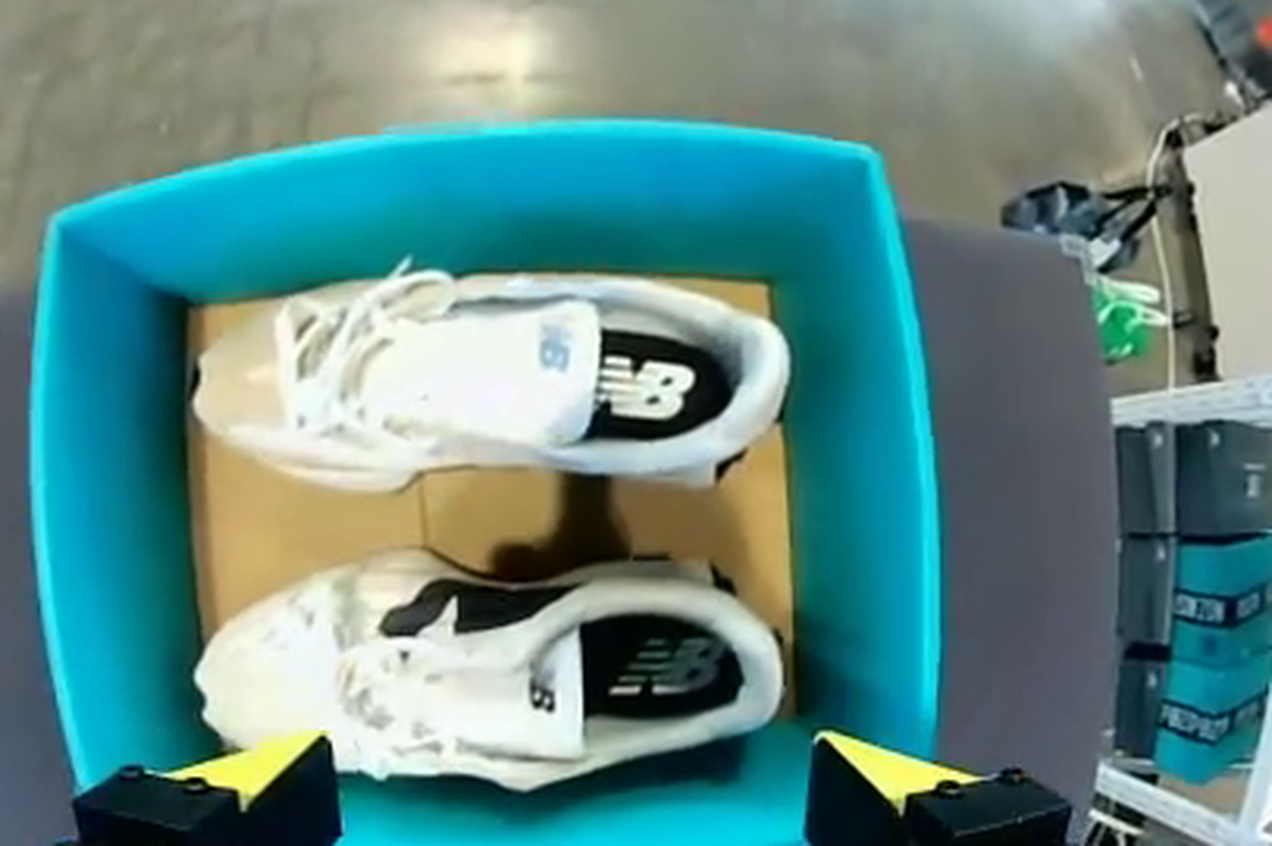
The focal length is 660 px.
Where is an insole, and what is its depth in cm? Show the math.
Location: (662, 390)
Edge pixels: (595, 382), (728, 403)
Size in the image = √((728 − 595)² + (403 − 382)²) = 135 px
True size ≈ 5.6 cm
Depth = focal length × true size ÷ size in the image = 660 × 5.6 ÷ 135 = 27.4 cm
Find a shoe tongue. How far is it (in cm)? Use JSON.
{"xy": [480, 374], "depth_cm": 25.3}
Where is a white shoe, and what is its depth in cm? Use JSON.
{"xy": [430, 665], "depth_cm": 26.2}
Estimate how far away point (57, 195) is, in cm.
105.4
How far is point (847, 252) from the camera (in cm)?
27.2
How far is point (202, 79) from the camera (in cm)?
108.8
